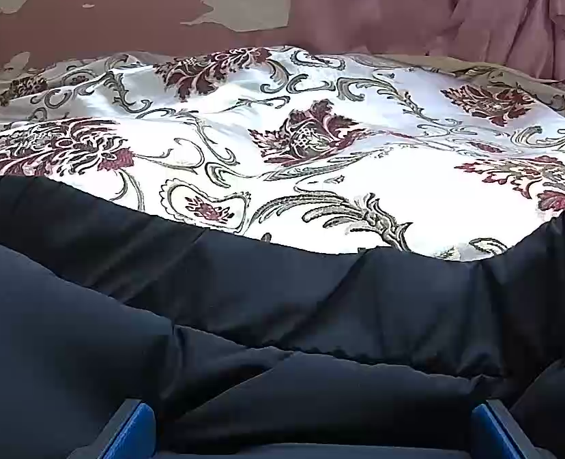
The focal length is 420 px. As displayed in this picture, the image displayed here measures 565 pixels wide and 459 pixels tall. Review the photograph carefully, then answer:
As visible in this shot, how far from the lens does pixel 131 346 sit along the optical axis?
11.9cm

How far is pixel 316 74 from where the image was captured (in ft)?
1.76

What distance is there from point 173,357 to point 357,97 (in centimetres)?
46.9

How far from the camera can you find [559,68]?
2.184ft

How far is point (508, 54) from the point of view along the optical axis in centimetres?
69.1

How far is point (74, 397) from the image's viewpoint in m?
0.10

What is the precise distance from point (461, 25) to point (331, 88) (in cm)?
39.6

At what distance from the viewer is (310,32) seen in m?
0.81

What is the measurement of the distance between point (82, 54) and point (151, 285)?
1.04 m

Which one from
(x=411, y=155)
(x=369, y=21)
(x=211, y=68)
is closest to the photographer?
(x=411, y=155)

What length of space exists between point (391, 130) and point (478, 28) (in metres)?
0.44

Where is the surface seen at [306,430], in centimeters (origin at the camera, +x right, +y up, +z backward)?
(0.6, -5.2, -10.1)

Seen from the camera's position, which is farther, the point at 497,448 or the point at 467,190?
the point at 467,190

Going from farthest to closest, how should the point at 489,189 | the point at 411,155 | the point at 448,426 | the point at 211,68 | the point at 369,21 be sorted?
the point at 369,21, the point at 211,68, the point at 411,155, the point at 489,189, the point at 448,426

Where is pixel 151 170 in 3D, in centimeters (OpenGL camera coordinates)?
(-10.0, 4.7, -31.1)

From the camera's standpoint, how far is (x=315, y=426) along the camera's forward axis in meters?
0.10

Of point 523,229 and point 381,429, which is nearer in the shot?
point 381,429

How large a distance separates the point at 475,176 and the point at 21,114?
727 millimetres

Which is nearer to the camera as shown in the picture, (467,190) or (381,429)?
(381,429)

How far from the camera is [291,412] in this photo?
103 millimetres

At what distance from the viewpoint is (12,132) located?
354 millimetres

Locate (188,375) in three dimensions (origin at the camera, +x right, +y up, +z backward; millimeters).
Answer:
(-28, -42, -117)

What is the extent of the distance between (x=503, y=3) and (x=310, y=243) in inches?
29.36
